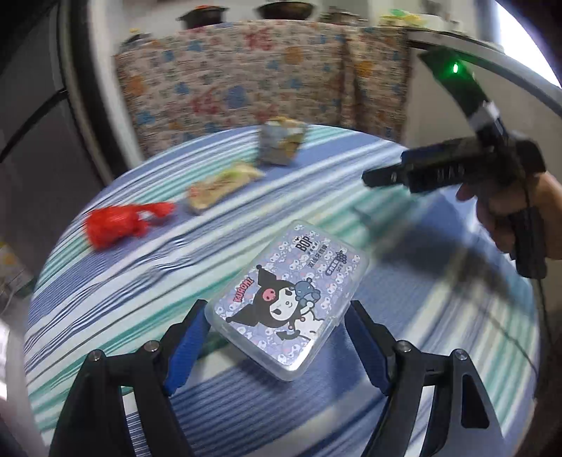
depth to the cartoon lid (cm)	10.5
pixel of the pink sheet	no pink sheet in this image
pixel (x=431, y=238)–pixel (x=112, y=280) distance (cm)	30.6
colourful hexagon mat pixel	not in frame
